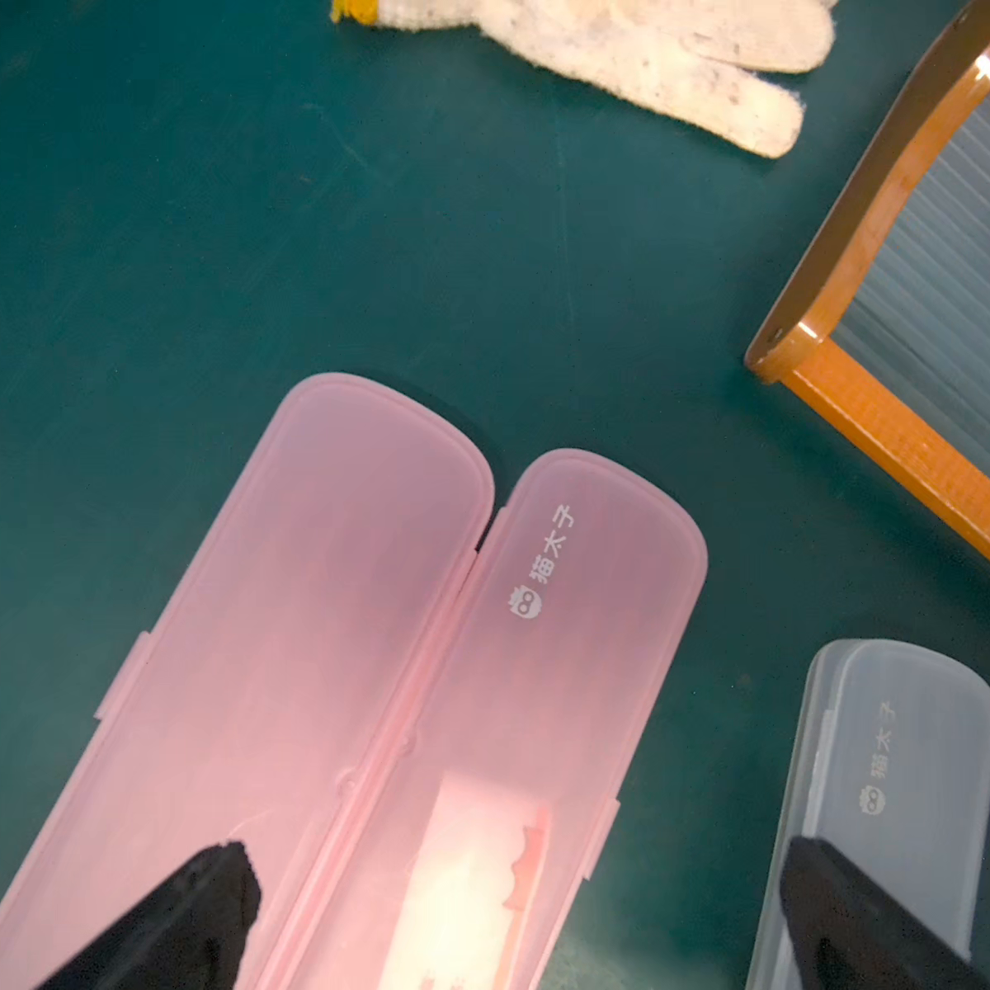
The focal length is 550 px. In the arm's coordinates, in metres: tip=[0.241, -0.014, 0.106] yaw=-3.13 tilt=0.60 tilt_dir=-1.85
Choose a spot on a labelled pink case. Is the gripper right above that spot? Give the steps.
Labelled pink case: pixel (372, 709)
Going straight down, the gripper lands at: (466, 735)
Gap right in the picture ≈ -0.030 m
Gap up in the picture ≈ 0.008 m
Picture right, in the arm's axes = (cos(yaw), sin(yaw)) = (cos(-3.13), sin(-3.13)) = (-1.000, -0.012)
Picture up, in the arm's axes = (-sin(yaw), cos(yaw)) = (0.012, -1.000)
Move = gap right × picture right + gap up × picture up = -0.030 × (-1.000, -0.012) + 0.008 × (0.012, -1.000) = (0.030, -0.008) m
Target = tip + move = (0.241, -0.014) + (0.030, -0.008) = (0.271, -0.022) m
Length of the move = √(0.030² + (-0.008)²) = 0.031 m
Lined up (within 0.02 m)? 0.031 ≥ 0.02, so no
